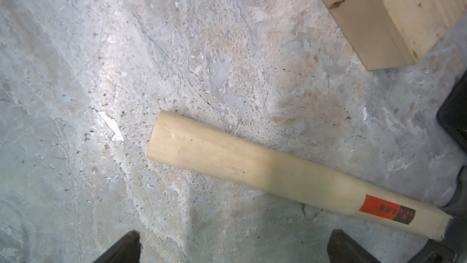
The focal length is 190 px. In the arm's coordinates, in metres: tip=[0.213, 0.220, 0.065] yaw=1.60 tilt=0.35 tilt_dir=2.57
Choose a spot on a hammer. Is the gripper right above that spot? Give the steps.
Hammer: at (187, 145)
Where the gripper would land: (216, 185)
Error right in the image ≈ -0.021 m
Error up in the image ≈ 0.038 m
Image right, in the arm's axes = (cos(yaw), sin(yaw)) = (cos(1.60), sin(1.60)) = (-0.029, 1.000)
Image up, in the arm's axes = (-sin(yaw), cos(yaw)) = (-1.000, -0.029)
Move = error right × image right + error up × image up = -0.021 × (-0.029, 1.000) + 0.038 × (-1.000, -0.029) = (-0.037, -0.022) m
Target = tip + move = (0.213, 0.220) + (-0.037, -0.022) = (0.176, 0.198) m
Distance to move = √((-0.037)² + (-0.022)²) = 0.043 m
Lined up (within 0.02 m)? 0.043 ≥ 0.02, so no
